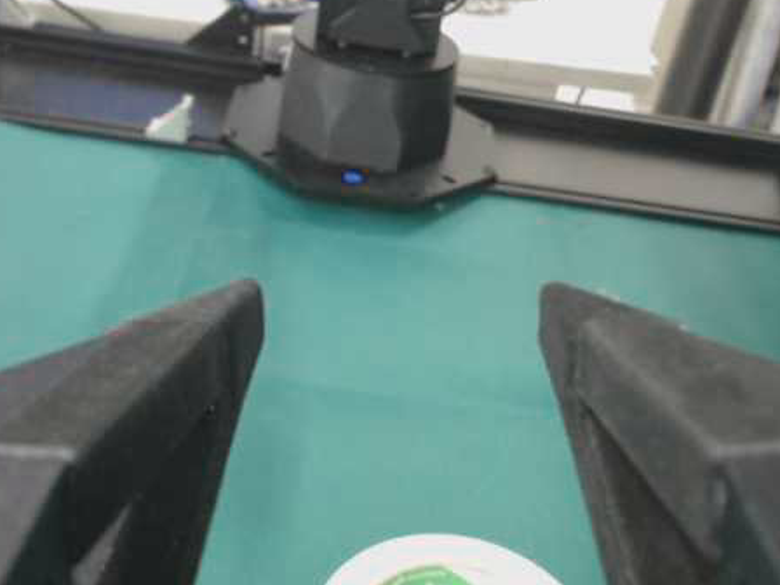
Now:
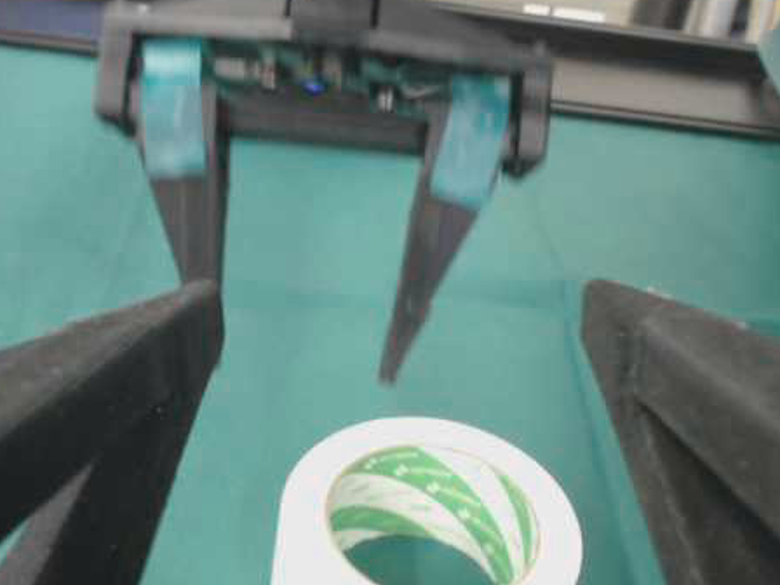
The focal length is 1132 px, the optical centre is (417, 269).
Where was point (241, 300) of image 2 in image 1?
[274, 397]
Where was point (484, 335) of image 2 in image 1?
[510, 437]
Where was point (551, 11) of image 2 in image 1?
[579, 97]
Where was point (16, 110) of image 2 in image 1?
[63, 198]
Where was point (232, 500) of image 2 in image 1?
out of view
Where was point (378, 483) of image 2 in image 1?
out of view
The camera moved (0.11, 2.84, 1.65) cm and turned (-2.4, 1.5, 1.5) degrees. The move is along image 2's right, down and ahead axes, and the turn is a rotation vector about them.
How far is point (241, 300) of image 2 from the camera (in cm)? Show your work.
Match in image 1: (274, 397)
Lens distortion: small
Without the rotation = (274, 397) rotated by (2.4, -1.5, -1.5) degrees = (247, 354)
Disparity in y = 354 - 300 = 54 px
Pixels from centre = 354 - 269 = 85 px
Depth = (focal length · move down - pixels from centre · move ahead) / disparity = (1132 · 2.84 - 85 · 1.65) / 54 = (3214.88 - 140.25) / 54 = 3074.63 / 54 = 56.9 cm
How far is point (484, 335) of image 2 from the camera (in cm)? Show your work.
Match in image 1: (510, 437)
Lens distortion: small
Without the rotation = (510, 437) rotated by (2.4, -1.5, -1.5) degrees = (484, 386)
Disparity in y = 386 - 335 = 51 px
Pixels from centre = 386 - 269 = 117 px
Depth = (focal length · move down - pixels from centre · move ahead) / disparity = (1132 · 2.84 - 117 · 1.65) / 51 = (3214.88 - 193.05) / 51 = 3021.83 / 51 = 59.3 cm
